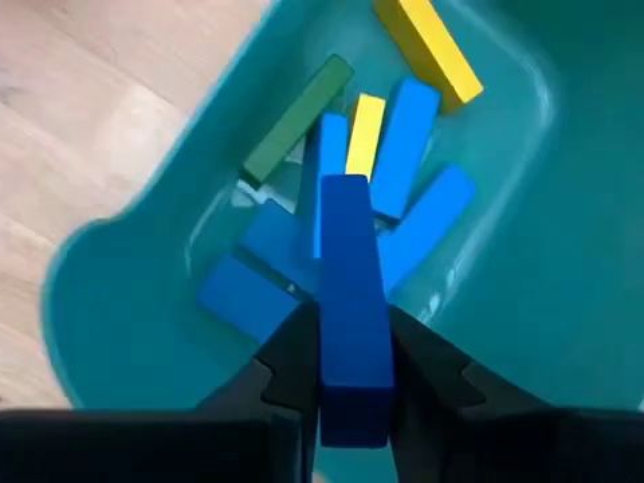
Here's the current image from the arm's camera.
From the spot at pixel (490, 306) to the long blue block at (353, 302) it is 17.3 centimeters.
In camera coordinates, the long blue block at (353, 302) has a depth of 9.3 centimeters.
Looking through the camera, the spot at pixel (134, 168) is about 22.5 centimeters away.
Looking through the camera, the spot at pixel (383, 51) is about 25.0 centimeters away.
The distance between the lens and the spot at pixel (490, 306) is 24.2 centimeters.
Of the two, the spot at pixel (637, 180) and the spot at pixel (97, 278), the one nearest the camera is the spot at pixel (97, 278).
